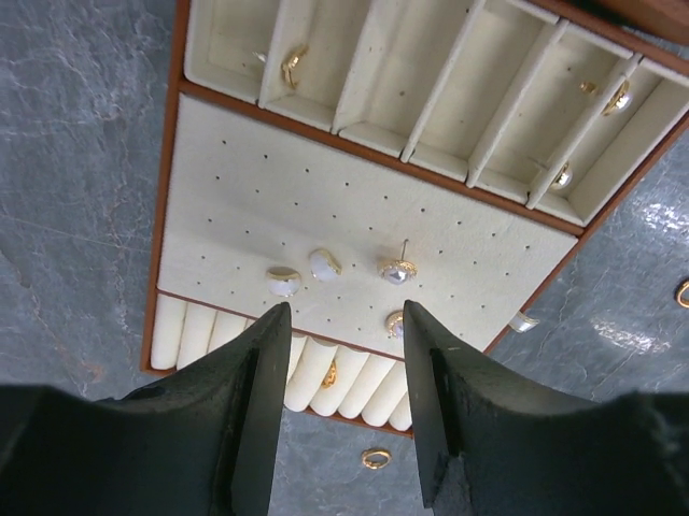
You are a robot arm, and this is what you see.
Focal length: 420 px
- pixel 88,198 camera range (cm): 18.2
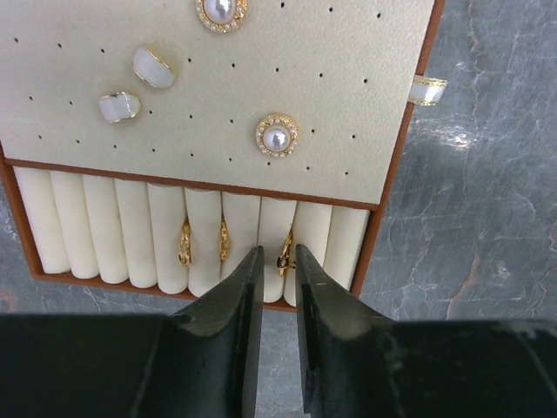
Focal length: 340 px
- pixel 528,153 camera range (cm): 14.2
